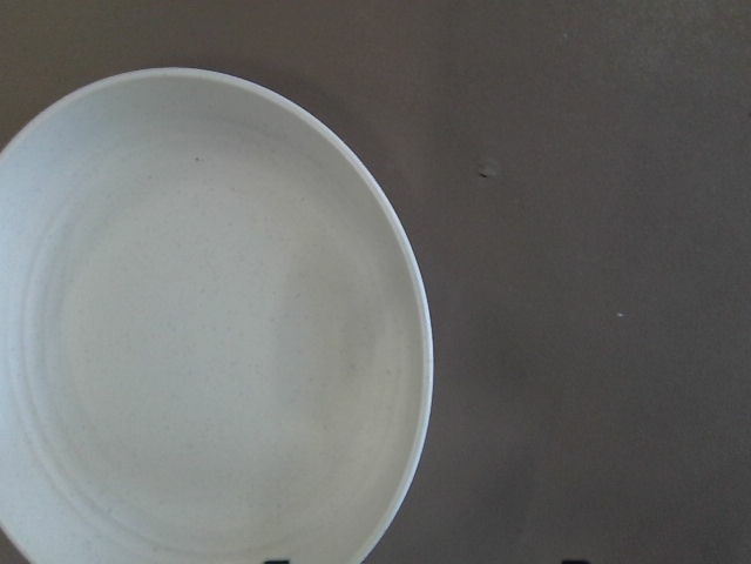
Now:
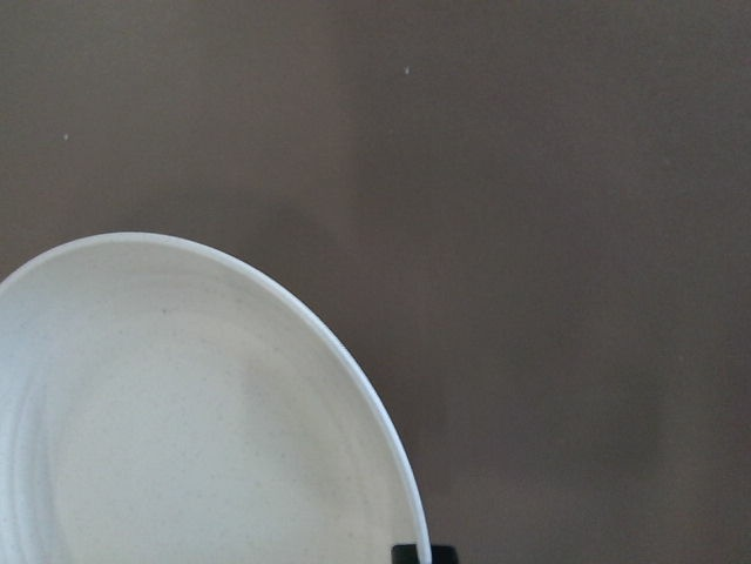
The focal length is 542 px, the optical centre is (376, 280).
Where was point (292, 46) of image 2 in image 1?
out of view
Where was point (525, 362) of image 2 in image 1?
out of view
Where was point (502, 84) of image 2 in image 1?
out of view
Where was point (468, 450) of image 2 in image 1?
out of view
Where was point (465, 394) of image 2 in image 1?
out of view
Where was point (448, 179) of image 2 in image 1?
out of view
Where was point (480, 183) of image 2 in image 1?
out of view
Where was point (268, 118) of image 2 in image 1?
out of view
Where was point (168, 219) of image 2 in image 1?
out of view
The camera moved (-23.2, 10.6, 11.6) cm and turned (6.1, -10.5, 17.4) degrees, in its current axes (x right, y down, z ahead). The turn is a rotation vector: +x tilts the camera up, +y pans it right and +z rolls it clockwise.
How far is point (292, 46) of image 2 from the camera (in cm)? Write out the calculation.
Same point in image 1: out of view, so can't triangulate
Depth by eye ≈ 22.1 cm
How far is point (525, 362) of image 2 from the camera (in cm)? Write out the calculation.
Same point in image 1: out of view, so can't triangulate
Depth by eye ≈ 18.6 cm
